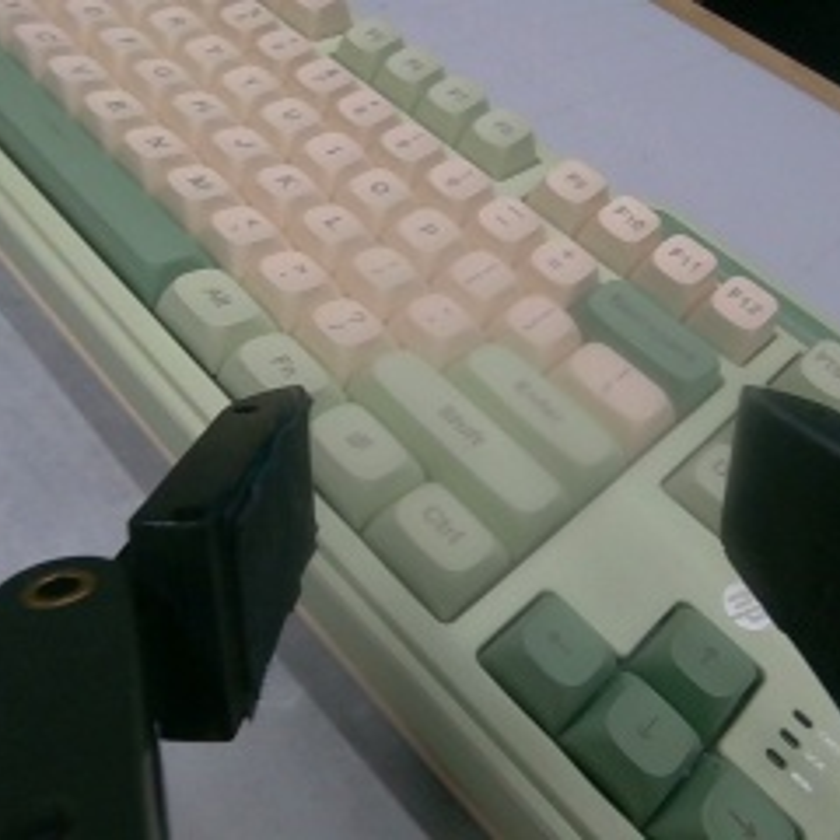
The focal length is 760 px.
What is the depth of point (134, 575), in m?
0.07
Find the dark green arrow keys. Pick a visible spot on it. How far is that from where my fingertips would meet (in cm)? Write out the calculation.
Where the fingertips would meet: pixel (520, 464), depth ≈ 11.2 cm
Dark green arrow keys: pixel (628, 691), depth ≈ 12.6 cm
Ahead = object depth − fingertip depth = 12.6 − 11.2 = 1.4 cm
Right of the fingertips ≈ 1.9 cm
Down from the fingertips ≈ 3.9 cm
Distance = √(ahead² + right² + down²) = √(1.4² + 1.9² + 3.9²) = 4.6 cm
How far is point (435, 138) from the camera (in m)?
0.22
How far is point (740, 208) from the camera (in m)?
0.30
